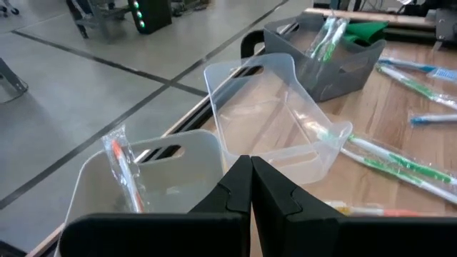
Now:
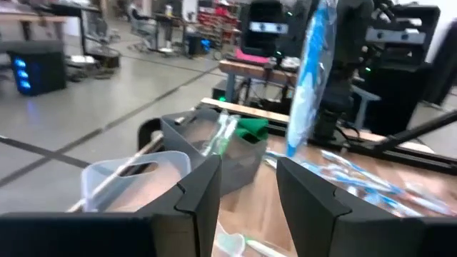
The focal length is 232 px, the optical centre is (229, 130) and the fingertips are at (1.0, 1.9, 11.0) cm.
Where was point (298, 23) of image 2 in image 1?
out of view
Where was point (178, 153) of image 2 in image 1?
[284, 54]
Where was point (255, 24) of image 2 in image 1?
out of view
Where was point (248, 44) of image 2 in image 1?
out of view
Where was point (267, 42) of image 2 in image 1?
out of view
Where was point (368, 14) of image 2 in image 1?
out of view
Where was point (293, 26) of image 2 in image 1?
out of view
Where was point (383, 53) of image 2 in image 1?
out of view
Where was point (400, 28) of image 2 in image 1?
out of view
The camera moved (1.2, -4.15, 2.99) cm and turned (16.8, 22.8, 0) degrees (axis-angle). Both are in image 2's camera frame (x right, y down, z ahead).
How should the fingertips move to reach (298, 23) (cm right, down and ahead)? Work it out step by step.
In image 1: out of view, so can't triangulate
Depth ≈ 23.6 cm
Right of the camera = (x - centre x) * depth / focal length = (298 - 229) * 23.6 / 232 = 7.0 cm
Down from the camera = (y - centre y) * depth / focal length = (23 - 130) * 23.6 / 232 = -10.9 cm
Offset = (right, down, depth) - fingertips = (7.0, -10.9, 23.6) - (1.0, 1.9, 11.0) = (6.0, -12.8, 12.6) cm
Between the fingers? no
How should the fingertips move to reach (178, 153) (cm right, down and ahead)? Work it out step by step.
In image 1: (284, 54)
Lens distortion: small
With the camera's turn undone = (284, 54) rotated by (-16.8, -22.8, 0) degrees = (189, 126)
Shift in y = 126 - 153 = -27 px
Pixels from centre = 126 - 130 = -4 px
Depth = (focal length * move down - pixels from centre * move ahead) / shift = (232 * (-4.15) - (-4) * 2.99) / (-27) = (-962.8 - (-11.96)) / (-27) = -950.84 / (-27) = 35.2 cm
Right of the camera ≈ -7.9 cm
Down from the camera ≈ 3.5 cm
Offset = (right, down, depth) - fingertips = (-7.9, 3.5, 35.2) - (1.0, 1.9, 11.0) = (-8.9, 1.6, 24.2) cm
Between the fingers? no
